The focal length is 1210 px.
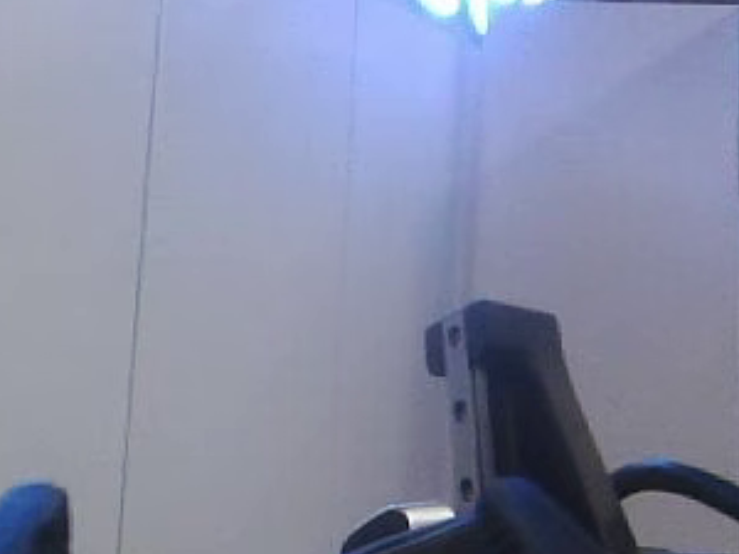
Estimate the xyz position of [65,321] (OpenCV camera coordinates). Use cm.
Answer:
(-34.3, 5.0, 134.5)

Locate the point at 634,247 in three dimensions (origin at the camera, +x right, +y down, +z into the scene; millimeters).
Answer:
(418, -48, 1984)

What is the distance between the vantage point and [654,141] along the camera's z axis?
2.008 metres

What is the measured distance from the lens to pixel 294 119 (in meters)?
1.702

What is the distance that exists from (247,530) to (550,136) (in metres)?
0.849

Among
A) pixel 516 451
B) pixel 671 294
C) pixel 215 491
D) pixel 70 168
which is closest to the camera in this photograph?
pixel 516 451

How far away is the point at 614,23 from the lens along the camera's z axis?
2044 mm

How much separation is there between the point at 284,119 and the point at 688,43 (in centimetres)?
74.1

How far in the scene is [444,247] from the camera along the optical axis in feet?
6.526

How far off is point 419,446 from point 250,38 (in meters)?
0.683

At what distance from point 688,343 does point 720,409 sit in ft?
0.364

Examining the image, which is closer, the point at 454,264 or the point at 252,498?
the point at 252,498

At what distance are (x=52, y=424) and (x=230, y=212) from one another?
15.66 inches

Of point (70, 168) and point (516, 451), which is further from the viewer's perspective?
point (70, 168)

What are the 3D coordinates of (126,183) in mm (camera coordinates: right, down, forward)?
(-292, -113, 1437)

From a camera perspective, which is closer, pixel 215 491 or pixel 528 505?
pixel 528 505

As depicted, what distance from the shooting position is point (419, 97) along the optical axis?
1966 millimetres

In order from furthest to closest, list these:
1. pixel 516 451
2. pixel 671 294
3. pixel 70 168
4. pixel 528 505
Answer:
pixel 671 294, pixel 70 168, pixel 516 451, pixel 528 505

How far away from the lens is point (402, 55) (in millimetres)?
1936

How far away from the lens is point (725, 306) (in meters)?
1.971

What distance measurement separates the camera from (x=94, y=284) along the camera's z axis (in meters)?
1.382

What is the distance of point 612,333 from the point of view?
196.5 cm

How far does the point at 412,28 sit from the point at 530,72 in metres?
0.218
